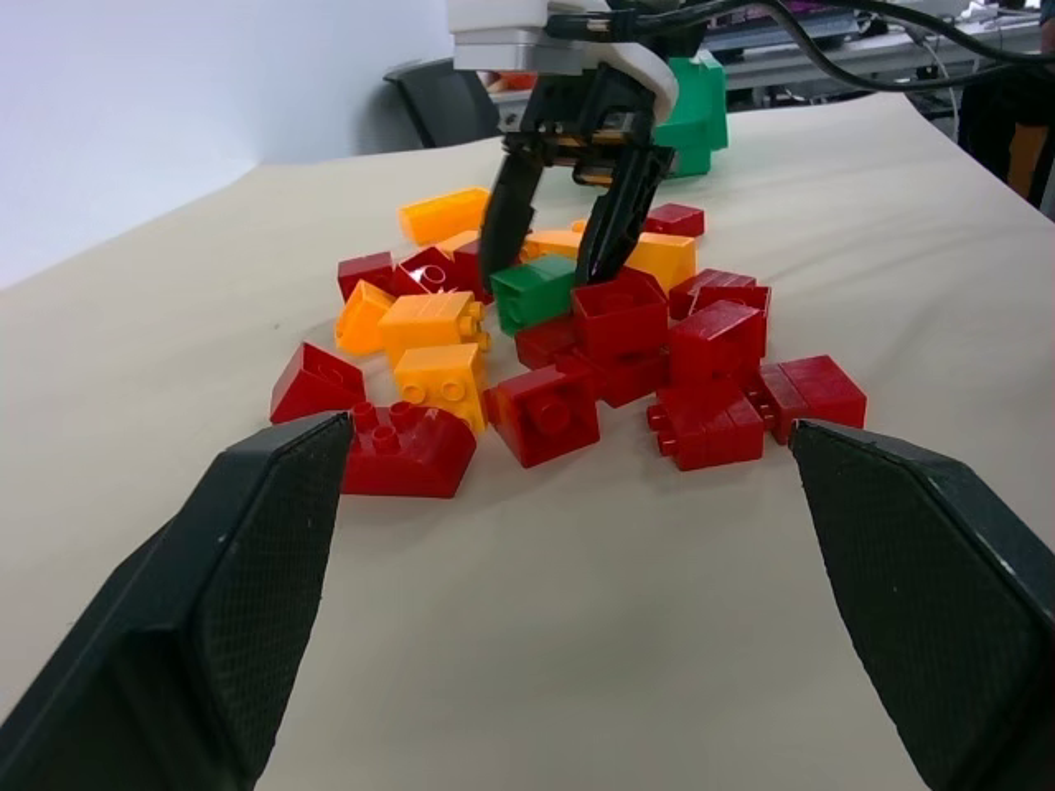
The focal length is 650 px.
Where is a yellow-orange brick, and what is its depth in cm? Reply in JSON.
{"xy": [422, 320], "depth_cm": 28.1}
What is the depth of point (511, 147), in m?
0.310
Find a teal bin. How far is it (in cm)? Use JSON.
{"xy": [694, 131], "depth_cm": 50.3}
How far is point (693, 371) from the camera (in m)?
0.236
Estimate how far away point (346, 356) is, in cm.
32.7
